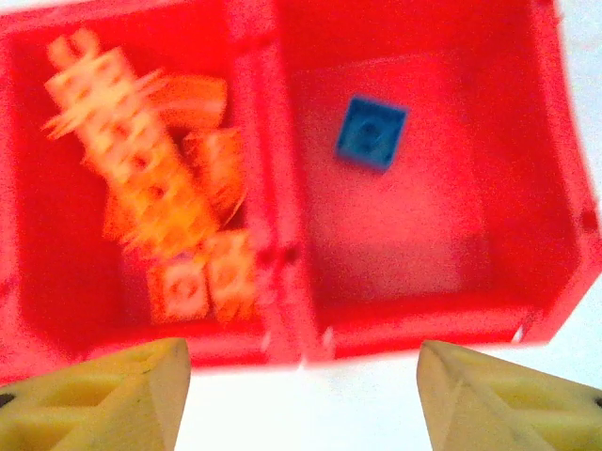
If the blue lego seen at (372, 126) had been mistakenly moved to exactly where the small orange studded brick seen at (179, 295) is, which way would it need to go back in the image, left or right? right
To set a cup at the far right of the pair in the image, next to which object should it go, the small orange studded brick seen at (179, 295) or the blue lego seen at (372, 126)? the blue lego
